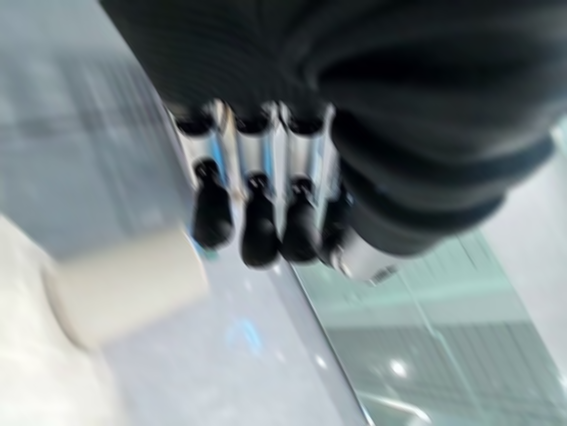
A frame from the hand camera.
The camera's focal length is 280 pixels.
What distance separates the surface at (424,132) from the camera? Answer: about 5.1 centimeters
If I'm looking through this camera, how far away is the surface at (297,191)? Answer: about 13.5 centimeters
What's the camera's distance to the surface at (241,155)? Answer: about 12.1 centimeters
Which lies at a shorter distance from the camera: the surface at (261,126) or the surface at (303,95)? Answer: the surface at (303,95)
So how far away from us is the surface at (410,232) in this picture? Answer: about 7.1 centimeters
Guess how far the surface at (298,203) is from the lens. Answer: about 13.3 centimeters
